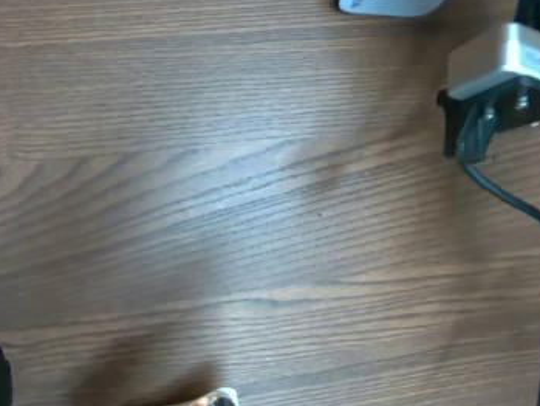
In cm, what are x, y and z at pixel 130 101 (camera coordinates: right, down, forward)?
(-11.0, -8.0, 39.7)

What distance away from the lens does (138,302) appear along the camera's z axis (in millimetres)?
393

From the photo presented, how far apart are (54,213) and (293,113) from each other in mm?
205

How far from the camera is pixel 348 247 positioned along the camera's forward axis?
1.406 ft

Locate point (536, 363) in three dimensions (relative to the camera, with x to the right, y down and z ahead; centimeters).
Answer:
(24.5, 14.7, 46.1)

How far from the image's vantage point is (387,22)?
443mm

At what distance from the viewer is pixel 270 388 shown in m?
0.411

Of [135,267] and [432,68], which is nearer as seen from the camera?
[135,267]

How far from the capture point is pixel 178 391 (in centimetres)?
39.7

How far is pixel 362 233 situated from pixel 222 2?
0.227 meters

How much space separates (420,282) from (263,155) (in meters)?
0.176

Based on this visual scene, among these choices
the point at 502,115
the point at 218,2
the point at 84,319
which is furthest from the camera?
the point at 218,2

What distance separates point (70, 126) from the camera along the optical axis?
38.8cm

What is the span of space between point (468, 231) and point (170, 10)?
0.320m

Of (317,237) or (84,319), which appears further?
(317,237)

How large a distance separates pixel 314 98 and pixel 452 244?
0.178 m

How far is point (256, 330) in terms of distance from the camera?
0.410 metres

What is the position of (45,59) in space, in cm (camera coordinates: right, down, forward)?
(-17.4, -11.1, 38.6)

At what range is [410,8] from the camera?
1.393 ft

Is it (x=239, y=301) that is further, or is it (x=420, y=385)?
(x=420, y=385)

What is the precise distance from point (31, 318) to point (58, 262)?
0.045 meters

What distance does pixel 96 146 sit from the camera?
39.1 cm

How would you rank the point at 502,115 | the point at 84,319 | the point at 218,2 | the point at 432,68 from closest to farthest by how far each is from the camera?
the point at 502,115 < the point at 84,319 < the point at 218,2 < the point at 432,68
